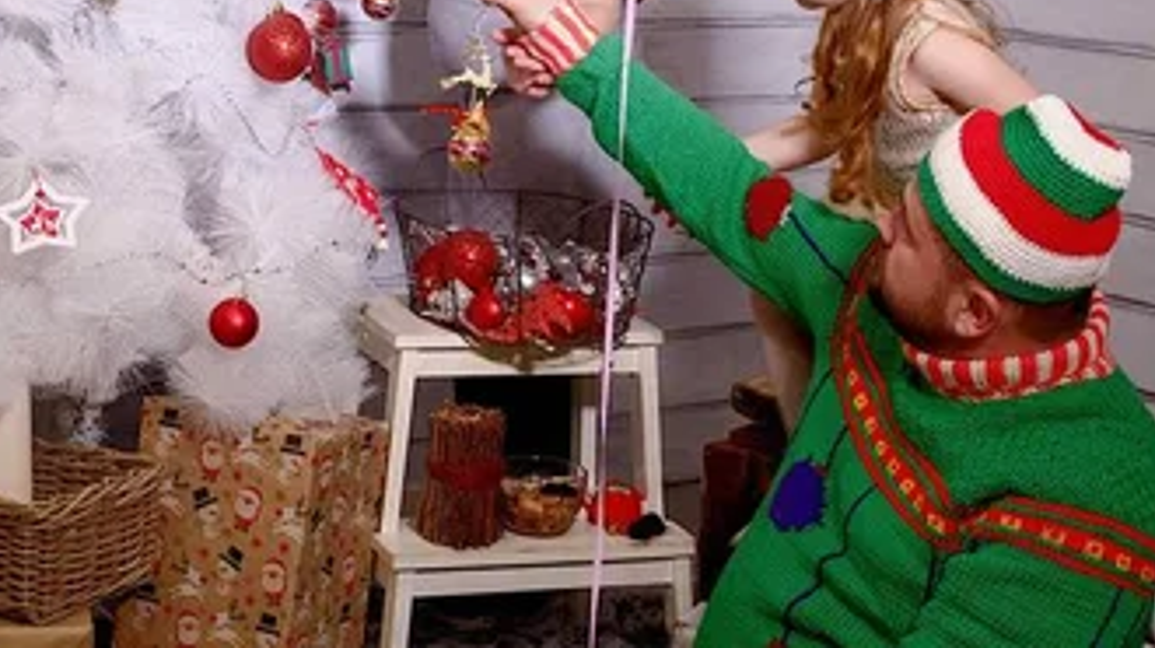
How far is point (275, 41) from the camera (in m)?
2.488
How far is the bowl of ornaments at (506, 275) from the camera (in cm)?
266.2
